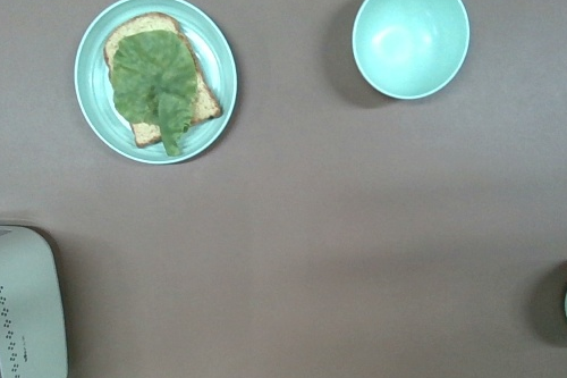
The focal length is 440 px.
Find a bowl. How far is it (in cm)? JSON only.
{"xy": [411, 40], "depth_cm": 54.5}
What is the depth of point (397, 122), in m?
0.574
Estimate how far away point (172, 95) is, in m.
0.526
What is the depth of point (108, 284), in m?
0.619
